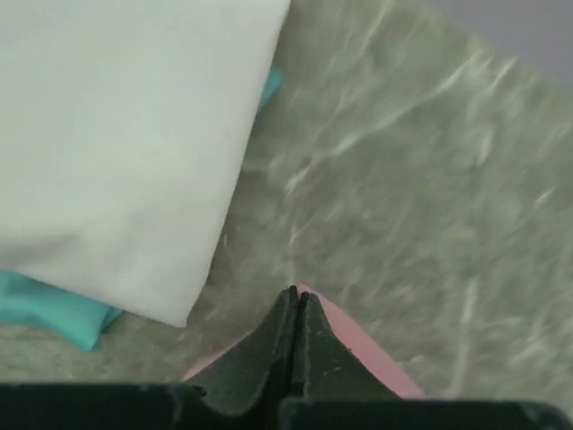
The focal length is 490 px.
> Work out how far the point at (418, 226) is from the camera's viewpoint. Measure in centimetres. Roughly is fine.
32 centimetres
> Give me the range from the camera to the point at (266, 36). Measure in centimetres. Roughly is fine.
22 centimetres
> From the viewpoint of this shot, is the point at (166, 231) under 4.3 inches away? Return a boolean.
false
